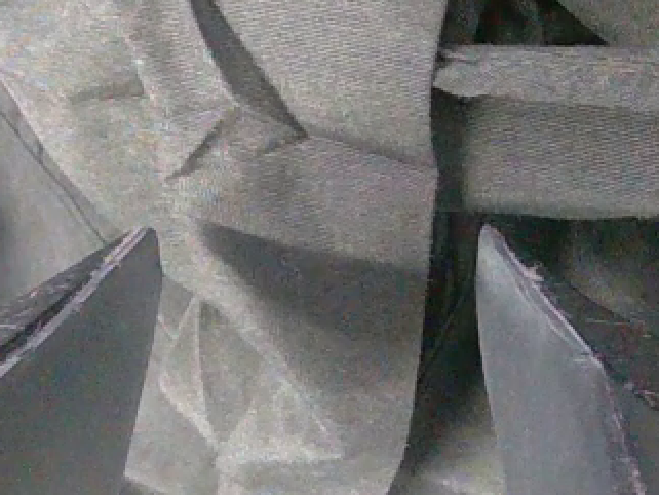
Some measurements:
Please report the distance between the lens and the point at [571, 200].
15.1 centimeters

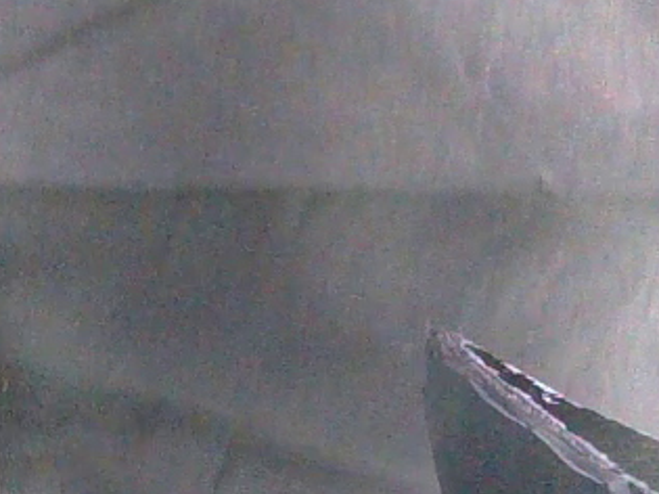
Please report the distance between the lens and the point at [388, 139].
15.6 centimeters

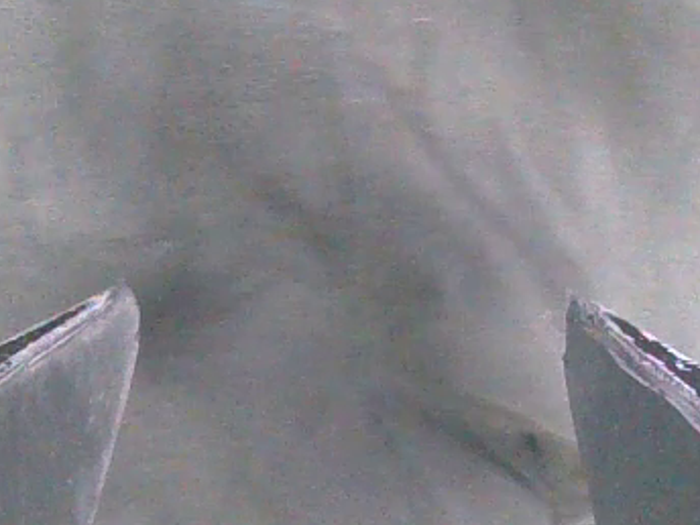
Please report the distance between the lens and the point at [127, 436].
22.7 centimeters

